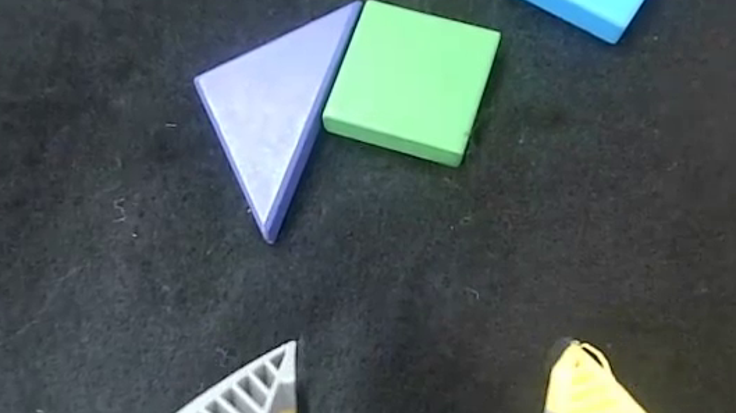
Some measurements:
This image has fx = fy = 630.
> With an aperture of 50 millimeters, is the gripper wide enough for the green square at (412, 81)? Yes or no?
yes
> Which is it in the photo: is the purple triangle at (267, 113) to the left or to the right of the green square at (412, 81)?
left
